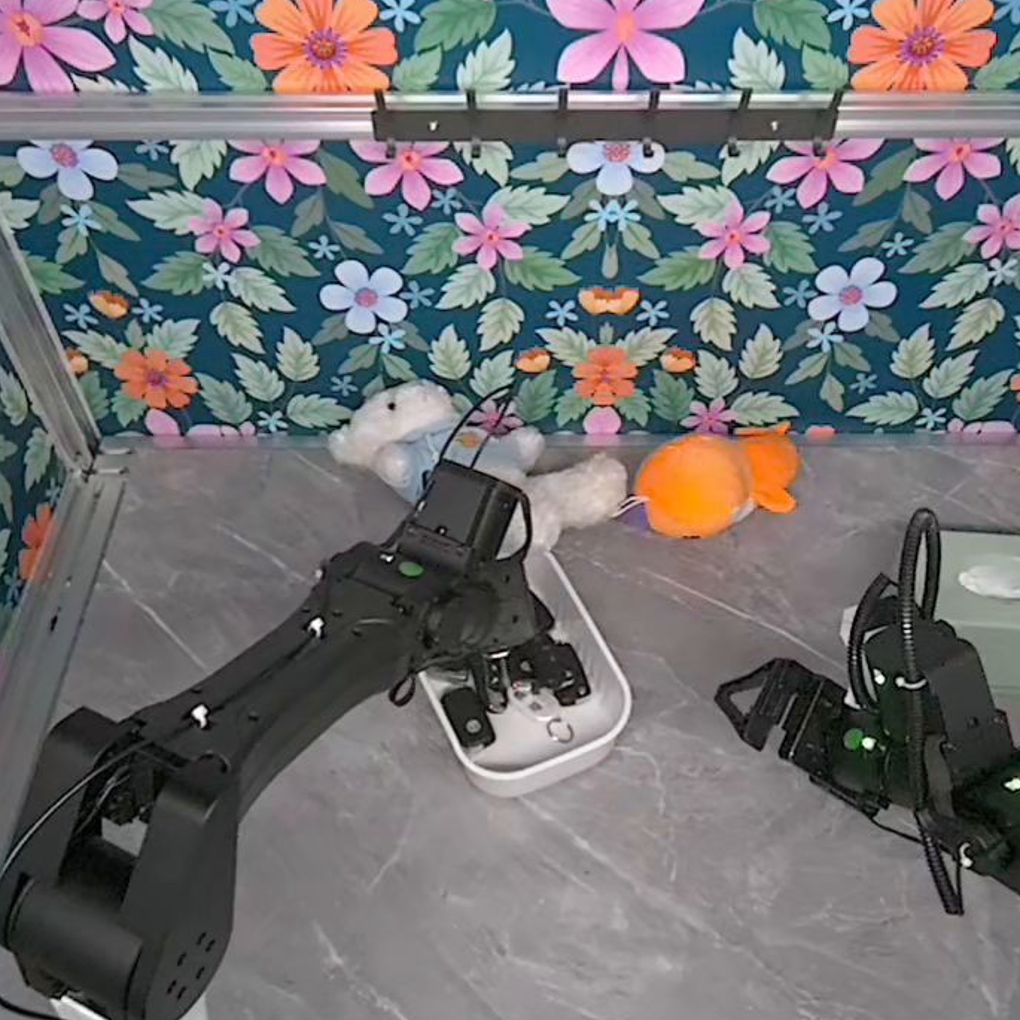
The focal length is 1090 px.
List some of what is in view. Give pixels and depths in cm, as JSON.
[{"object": "orange plush fish", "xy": [694, 486], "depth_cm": 109.1}]
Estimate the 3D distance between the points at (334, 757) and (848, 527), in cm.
57.2
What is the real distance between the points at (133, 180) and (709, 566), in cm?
66.3
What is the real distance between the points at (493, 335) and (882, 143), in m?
0.423
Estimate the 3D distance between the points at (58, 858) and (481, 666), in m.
0.544
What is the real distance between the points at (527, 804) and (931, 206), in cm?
67.3
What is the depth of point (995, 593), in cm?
99.4
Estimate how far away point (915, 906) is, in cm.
89.2
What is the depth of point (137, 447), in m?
1.255
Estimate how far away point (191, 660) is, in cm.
104.8
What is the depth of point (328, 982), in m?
0.861
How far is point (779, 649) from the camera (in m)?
1.052
